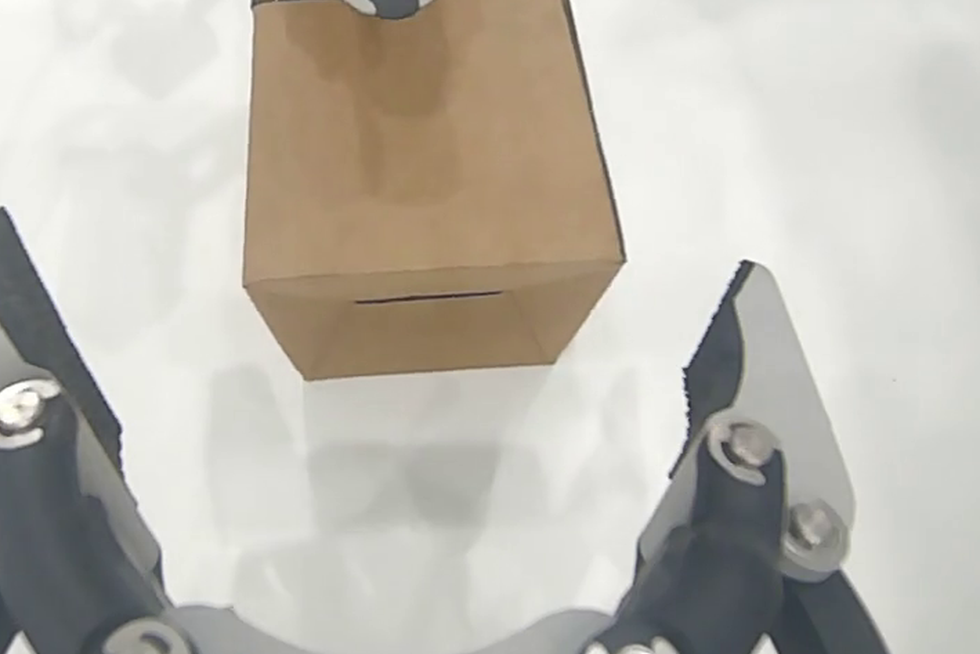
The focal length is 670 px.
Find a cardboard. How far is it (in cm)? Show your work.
Position in the image: (429, 183)
Edges: (249, 164), (599, 145)
Apparent size = √((599 − 249)² + (164 − 145)²) = 351 px
Physical size ≈ 8.0 cm
Depth = focal length × physical size ÷ apparent size = 670 × 8.0 ÷ 351 = 15.3 cm
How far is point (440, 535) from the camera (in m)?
0.187
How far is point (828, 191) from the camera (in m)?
0.237
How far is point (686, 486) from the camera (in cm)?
8.1
